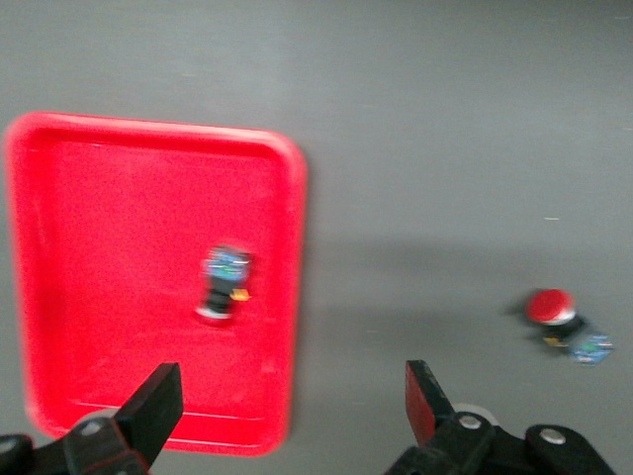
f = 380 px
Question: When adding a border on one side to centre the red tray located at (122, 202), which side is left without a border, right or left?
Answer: right

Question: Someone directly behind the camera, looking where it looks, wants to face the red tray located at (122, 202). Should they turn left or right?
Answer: left

